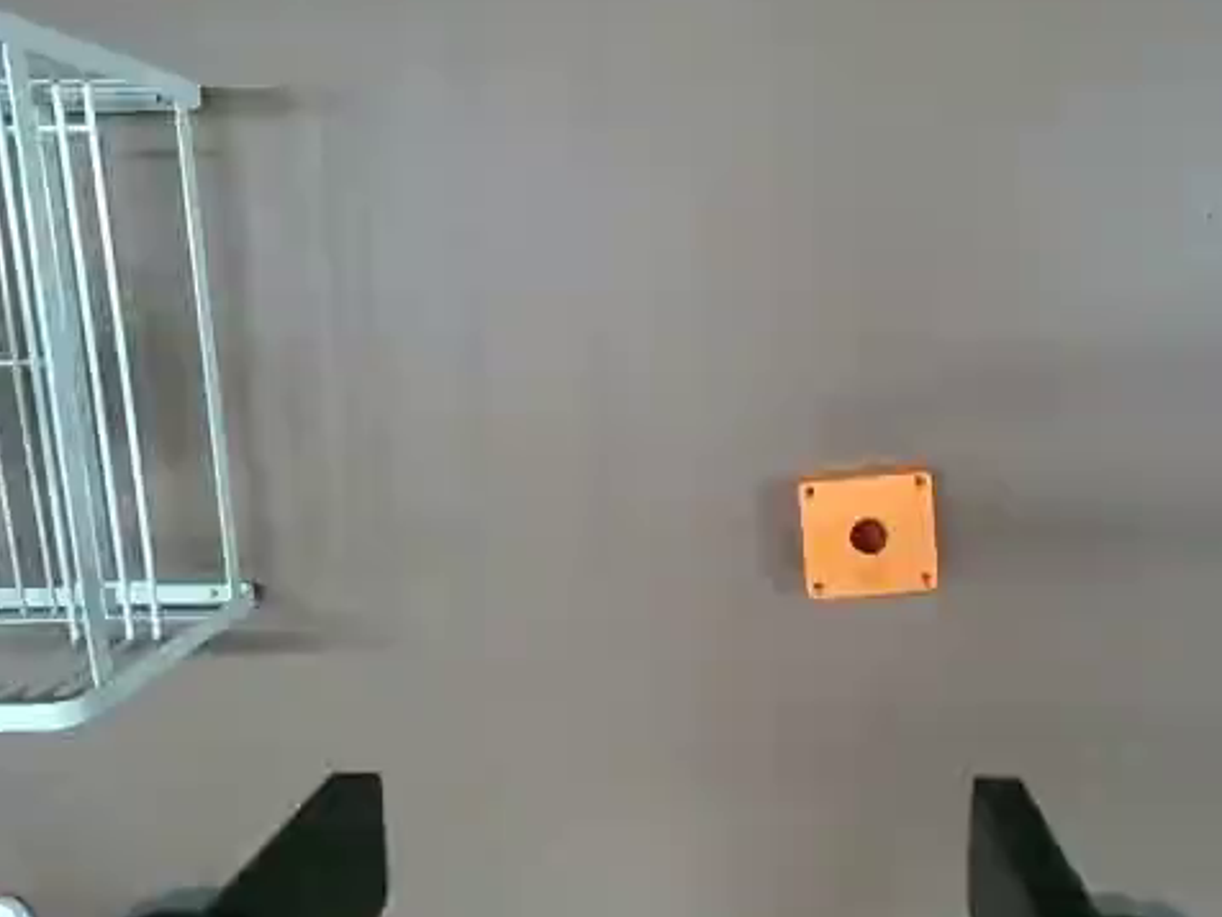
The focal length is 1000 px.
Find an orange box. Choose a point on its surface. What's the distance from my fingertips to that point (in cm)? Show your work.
Where the fingertips would meet: at (683, 792), depth ~ 15.6 cm
Orange box: at (871, 520), depth ~ 58.8 cm
Ahead = object depth - fingertip depth = 58.8 - 15.6 = 43.2 cm
Right of the fingertips ~ 8.8 cm
Down from the fingertips ~ -2.0 cm
Total distance = sqrt(ahead**2 + right**2 + down**2) = sqrt(43.2**2 + 8.8**2 + (-2.0)**2) = 44.1 cm
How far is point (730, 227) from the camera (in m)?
0.588
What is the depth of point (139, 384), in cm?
60.2
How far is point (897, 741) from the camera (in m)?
0.645
